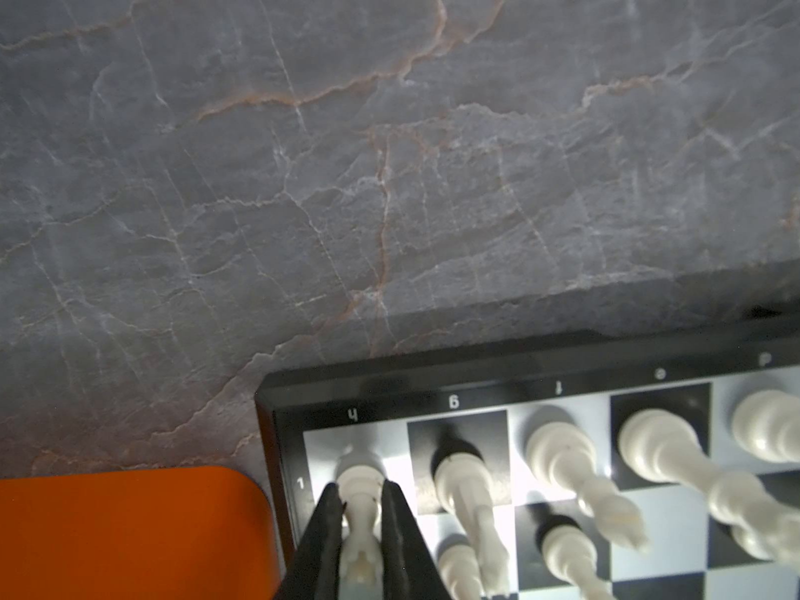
[request] Because of the orange tray at <68, 530>, which side of the frame is the safe lane, left or right?
A) left B) right
[reply] B
[request] If the gripper is at the image centre, which way, left or right, must it move in the image to reach the orange tray at <68, 530>?
A) right B) left
[reply] B
